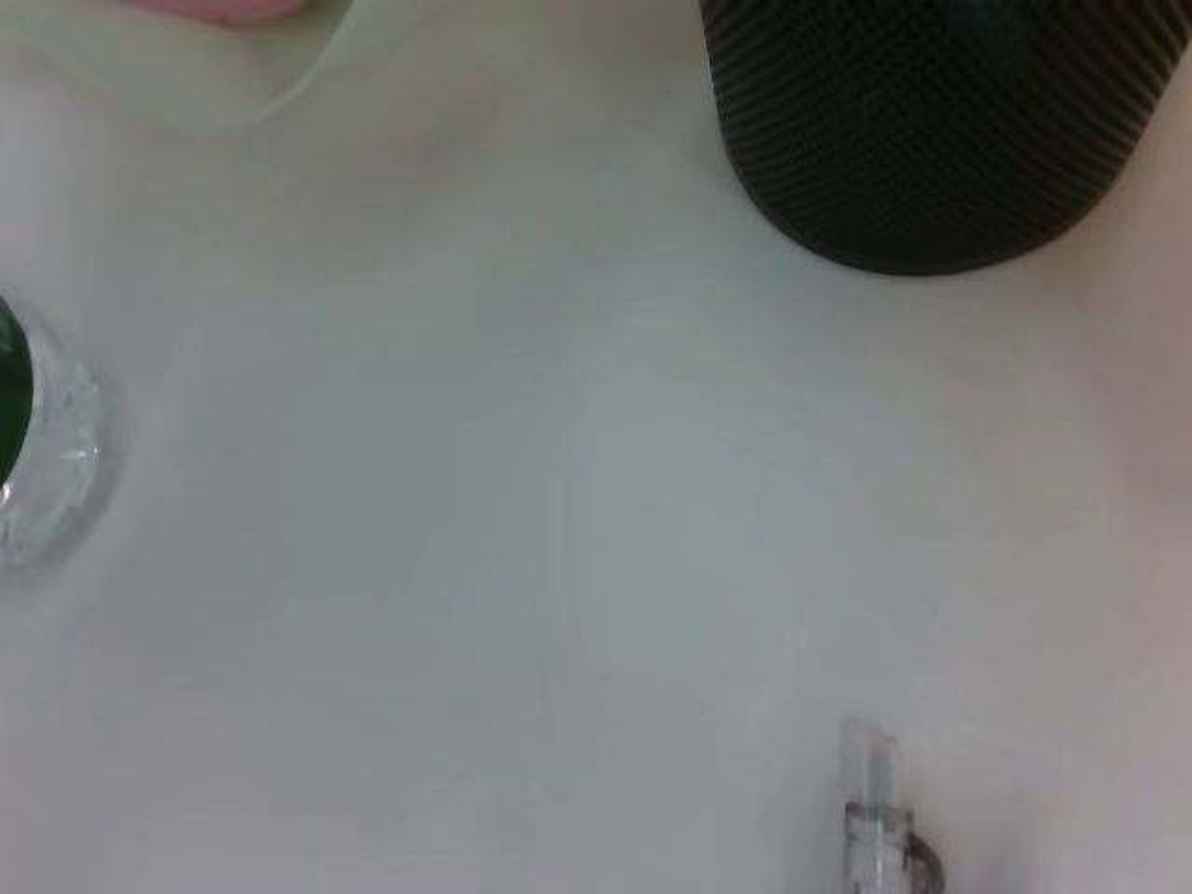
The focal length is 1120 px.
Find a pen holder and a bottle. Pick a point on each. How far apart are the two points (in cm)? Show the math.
Pen holder: pixel (932, 131), depth ≈ 16.7 cm
Bottle: pixel (28, 438), depth ≈ 20.4 cm
Offset across the image ≈ 15.8 cm
Depth offset = 20.4 - 16.7 = 3.7 cm
Straight-line distance = √(offset across the image² + depth offset²) = √(15.8² + 3.7²) = 16.2 cm
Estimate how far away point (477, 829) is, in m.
0.201
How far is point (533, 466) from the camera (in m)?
0.217
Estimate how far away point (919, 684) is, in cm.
19.3
